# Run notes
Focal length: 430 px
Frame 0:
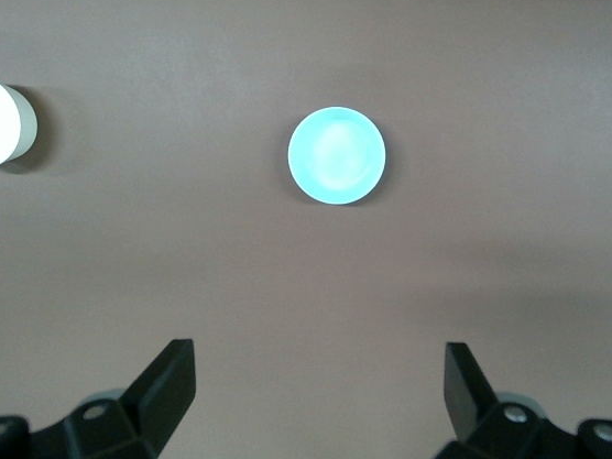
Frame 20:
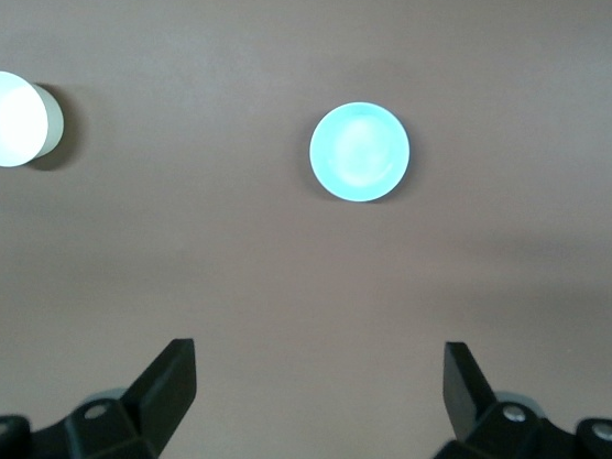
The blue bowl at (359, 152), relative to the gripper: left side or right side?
Right
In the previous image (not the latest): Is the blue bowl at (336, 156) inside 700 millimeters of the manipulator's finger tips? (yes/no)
Yes
